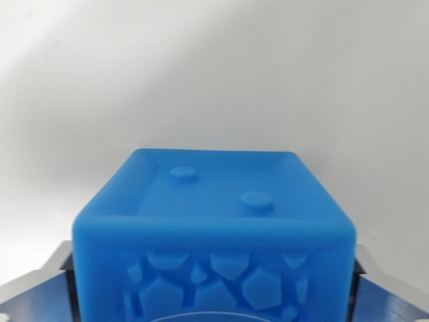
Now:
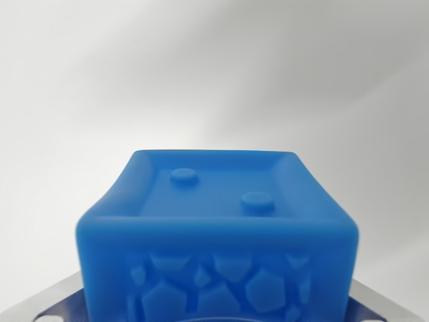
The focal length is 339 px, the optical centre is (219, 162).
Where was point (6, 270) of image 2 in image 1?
out of view
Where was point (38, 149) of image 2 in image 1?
out of view
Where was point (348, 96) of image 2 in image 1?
out of view
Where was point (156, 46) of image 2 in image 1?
[72, 20]
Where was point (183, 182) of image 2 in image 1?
moved
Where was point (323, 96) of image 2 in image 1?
[418, 124]
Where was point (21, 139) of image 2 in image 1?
out of view
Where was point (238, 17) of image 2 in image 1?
out of view
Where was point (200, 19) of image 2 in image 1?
out of view
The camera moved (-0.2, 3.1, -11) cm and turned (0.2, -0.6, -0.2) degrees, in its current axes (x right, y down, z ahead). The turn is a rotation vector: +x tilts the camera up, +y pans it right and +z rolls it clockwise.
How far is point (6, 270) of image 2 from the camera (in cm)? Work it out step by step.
Same point in image 1: out of view, so can't triangulate
Estimated depth ≈ 25.9 cm
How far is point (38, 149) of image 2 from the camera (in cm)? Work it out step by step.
Same point in image 1: out of view, so can't triangulate
Estimated depth ≈ 23.0 cm
